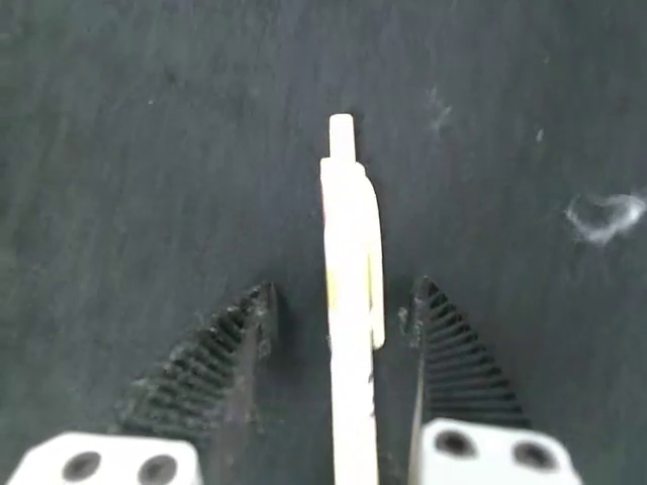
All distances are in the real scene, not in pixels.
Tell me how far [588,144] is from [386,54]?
65 millimetres

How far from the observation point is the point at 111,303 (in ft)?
0.440

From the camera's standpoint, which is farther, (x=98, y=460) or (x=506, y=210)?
(x=506, y=210)

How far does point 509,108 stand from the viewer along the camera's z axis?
0.131 metres

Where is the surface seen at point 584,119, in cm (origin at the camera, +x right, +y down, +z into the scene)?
(7.7, -3.4, 13.3)

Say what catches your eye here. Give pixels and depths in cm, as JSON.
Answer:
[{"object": "white pen", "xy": [349, 223], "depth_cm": 13.1}]

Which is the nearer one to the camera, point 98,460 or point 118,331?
point 98,460

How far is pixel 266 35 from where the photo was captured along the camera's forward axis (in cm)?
12.6

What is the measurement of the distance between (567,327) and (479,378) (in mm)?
64

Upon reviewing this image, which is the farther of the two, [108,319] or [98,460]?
[108,319]

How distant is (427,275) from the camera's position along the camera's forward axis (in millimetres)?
136

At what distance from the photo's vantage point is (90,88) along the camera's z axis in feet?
0.417

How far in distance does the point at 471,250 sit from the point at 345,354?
0.048m

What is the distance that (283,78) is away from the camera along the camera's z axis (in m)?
0.128

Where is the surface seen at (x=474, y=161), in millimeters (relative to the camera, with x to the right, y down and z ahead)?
(45, -22, 133)

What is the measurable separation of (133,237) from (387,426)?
9.6cm

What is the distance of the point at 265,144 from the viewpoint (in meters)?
0.130

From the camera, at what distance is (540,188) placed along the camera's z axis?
13.5 cm
